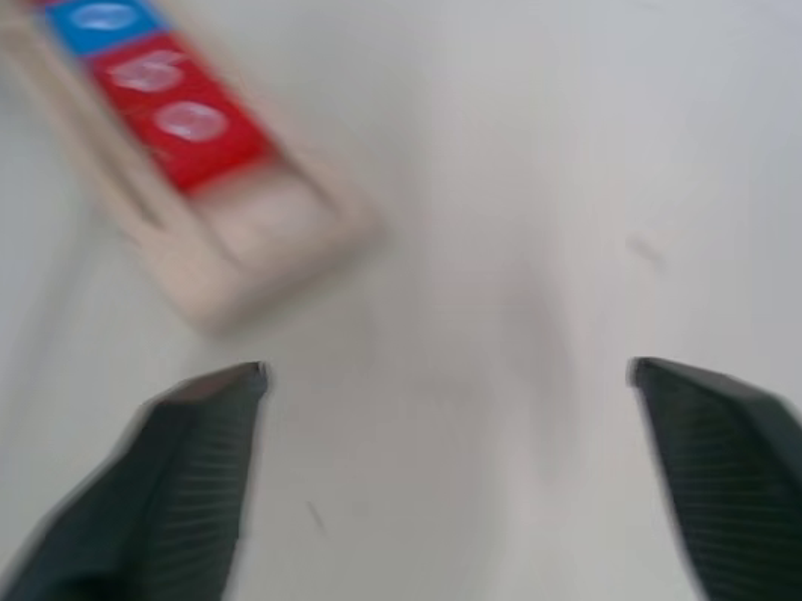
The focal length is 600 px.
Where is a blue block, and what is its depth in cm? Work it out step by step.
Position in the image: (97, 21)
Edge pixels: (58, 34), (150, 4)
Span in pixels = √((150 − 58)² + (34 − 4)²) = 97 px
Real span ≈ 3.0 cm
Depth = focal length × real span ÷ span in pixels = 600 × 3.0 ÷ 97 = 18.6 cm
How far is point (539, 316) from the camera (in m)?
0.165
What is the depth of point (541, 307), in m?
0.166
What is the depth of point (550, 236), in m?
0.179
